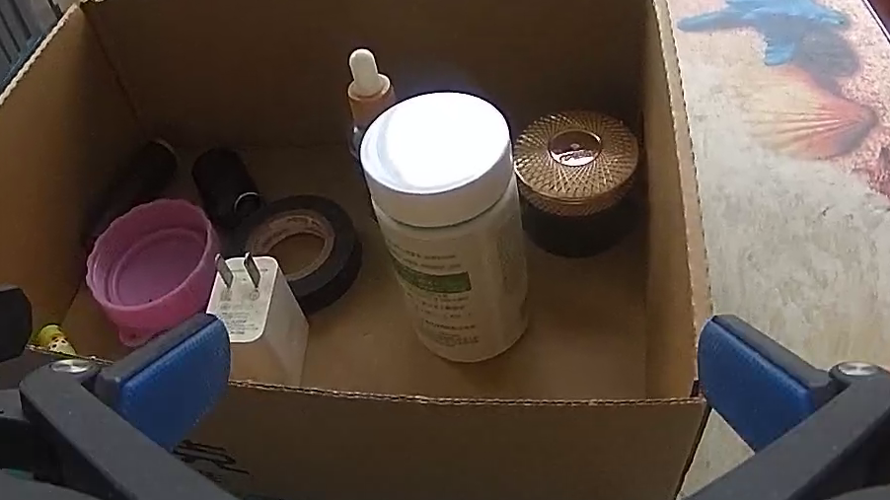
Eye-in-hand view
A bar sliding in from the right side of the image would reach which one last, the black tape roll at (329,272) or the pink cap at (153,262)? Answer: the pink cap
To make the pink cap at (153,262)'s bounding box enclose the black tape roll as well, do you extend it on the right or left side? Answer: right
